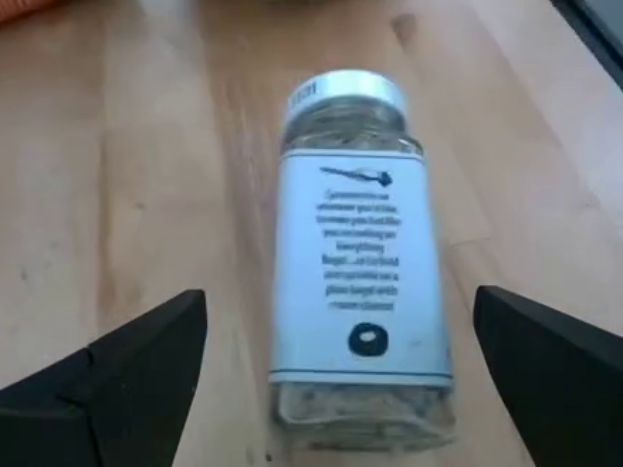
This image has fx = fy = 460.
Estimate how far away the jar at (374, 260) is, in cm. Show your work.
Actual size ≈ 4.1 cm
Opposite edges: (274, 265), (437, 257)
Size in pixels = √((437 - 274)² + (265 - 257)²) = 163 px
Depth = focal length · actual size / size in pixels = 460 · 4.1 / 163 = 11.6 cm
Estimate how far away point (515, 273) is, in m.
0.16
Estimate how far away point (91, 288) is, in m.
0.15
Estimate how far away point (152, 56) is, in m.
0.21
